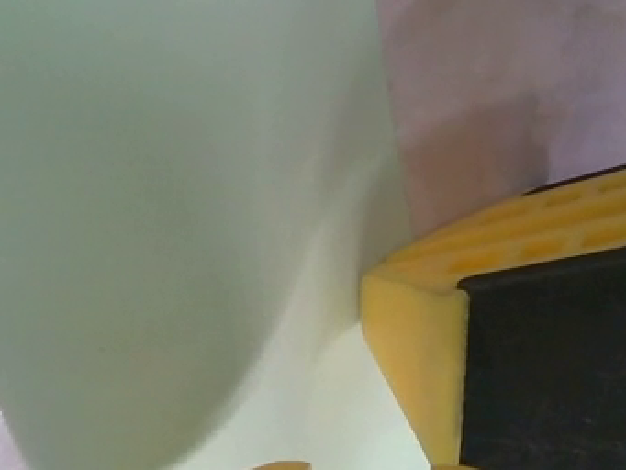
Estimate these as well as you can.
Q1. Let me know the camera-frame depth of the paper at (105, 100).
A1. approx. 11.6 cm

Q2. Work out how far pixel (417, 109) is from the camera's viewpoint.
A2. approx. 14.4 cm

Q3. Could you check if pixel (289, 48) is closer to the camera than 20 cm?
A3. yes

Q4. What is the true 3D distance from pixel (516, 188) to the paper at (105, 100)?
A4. approx. 9.2 cm

